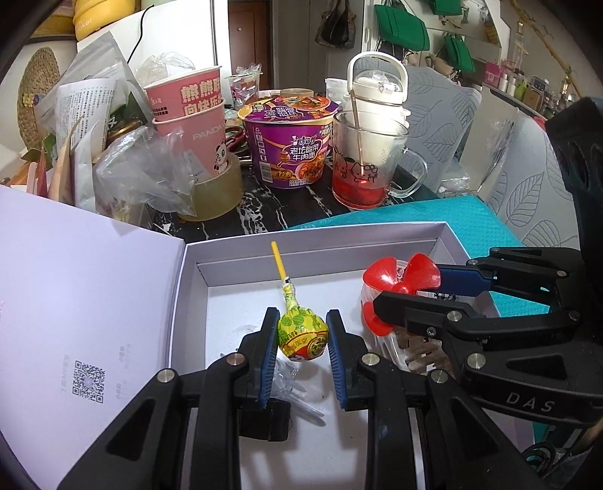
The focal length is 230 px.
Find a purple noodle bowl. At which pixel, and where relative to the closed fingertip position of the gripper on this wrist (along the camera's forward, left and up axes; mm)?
(294,143), offset (121, 6, 166)

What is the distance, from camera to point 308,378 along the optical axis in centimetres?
14.9

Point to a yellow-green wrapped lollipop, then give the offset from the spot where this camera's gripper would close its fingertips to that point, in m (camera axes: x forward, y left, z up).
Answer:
[302,334], offset (-0.028, -0.001, -0.002)

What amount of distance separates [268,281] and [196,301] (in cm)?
6.4

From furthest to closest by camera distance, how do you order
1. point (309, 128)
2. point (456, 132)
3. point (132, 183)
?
point (456, 132)
point (309, 128)
point (132, 183)

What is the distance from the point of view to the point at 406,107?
50.2 cm

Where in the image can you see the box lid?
(75, 302)

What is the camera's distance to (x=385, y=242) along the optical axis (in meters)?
0.185

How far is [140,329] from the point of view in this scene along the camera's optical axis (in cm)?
10.0

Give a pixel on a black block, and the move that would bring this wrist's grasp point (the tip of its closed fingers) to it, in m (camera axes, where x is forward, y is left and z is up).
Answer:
[264,420], offset (-0.030, 0.019, -0.054)

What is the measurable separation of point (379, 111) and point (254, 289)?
28.3 cm

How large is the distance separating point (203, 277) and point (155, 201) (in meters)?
0.081

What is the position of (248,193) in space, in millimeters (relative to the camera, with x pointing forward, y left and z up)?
(305, 70, 84)

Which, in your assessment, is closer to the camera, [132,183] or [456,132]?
[132,183]

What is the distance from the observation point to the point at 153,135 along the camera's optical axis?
0.130m

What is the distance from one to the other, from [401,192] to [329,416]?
25.4 centimetres

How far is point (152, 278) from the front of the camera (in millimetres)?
122

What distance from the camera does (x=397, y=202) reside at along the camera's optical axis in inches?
11.78

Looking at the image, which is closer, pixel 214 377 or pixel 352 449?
pixel 214 377

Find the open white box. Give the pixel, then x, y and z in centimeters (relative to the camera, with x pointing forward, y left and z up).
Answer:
(339,236), at (17.3, -3.0, 1.4)

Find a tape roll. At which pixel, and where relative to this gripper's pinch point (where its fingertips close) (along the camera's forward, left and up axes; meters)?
[215,192], offset (0.124, 0.100, 0.108)

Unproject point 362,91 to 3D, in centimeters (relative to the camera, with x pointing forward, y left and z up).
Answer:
(25.7, -8.8, 22.9)

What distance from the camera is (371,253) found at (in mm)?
191
